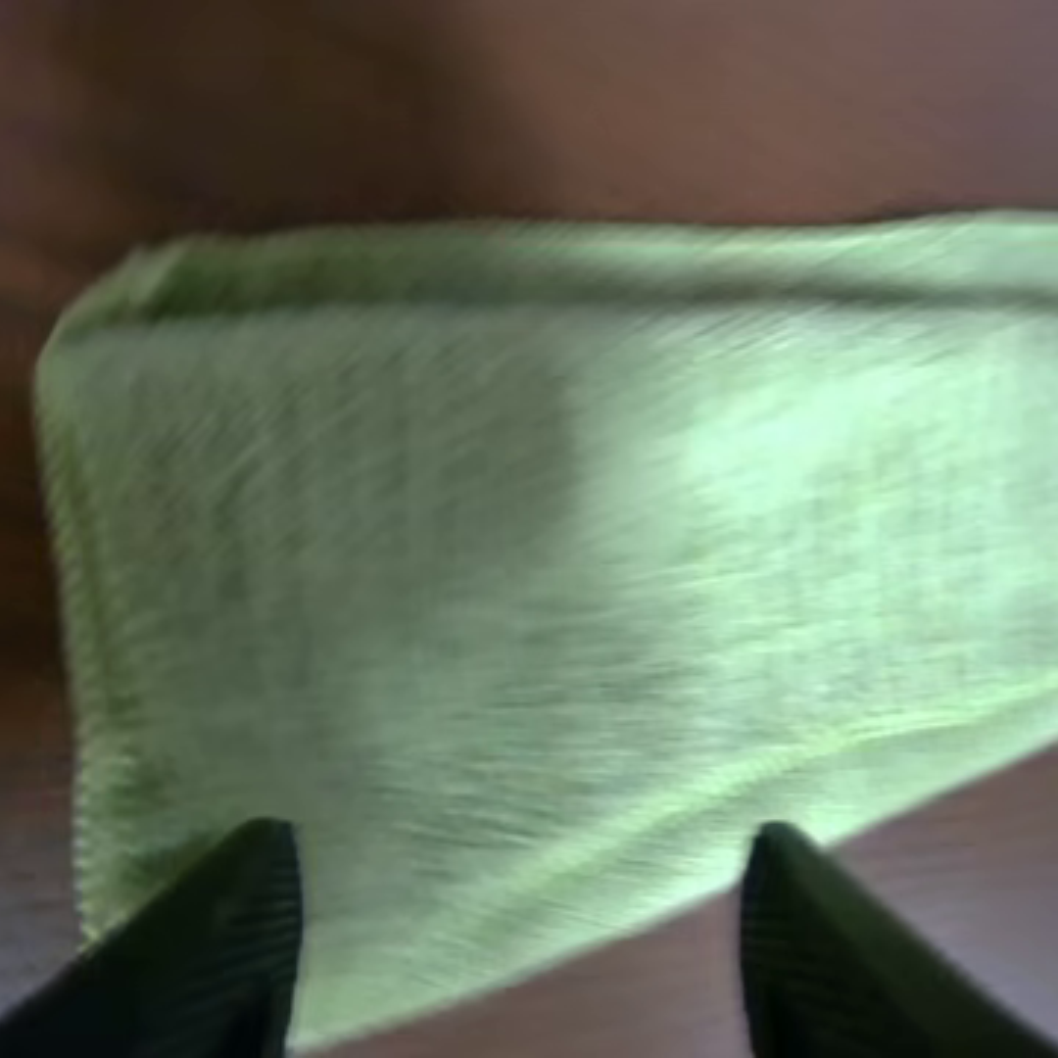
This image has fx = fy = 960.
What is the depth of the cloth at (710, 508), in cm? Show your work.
Real size ≈ 12.3 cm
Endpoints: (693, 230), (734, 879)
Apparent size = √((734 − 693)² + (879 − 230)²) = 650 px
Distance from the camera = focal length × real size ÷ apparent size = 960 × 12.3 ÷ 650 = 18.2 cm
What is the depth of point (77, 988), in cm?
6.1
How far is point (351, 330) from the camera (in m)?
0.142
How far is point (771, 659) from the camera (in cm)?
18.4
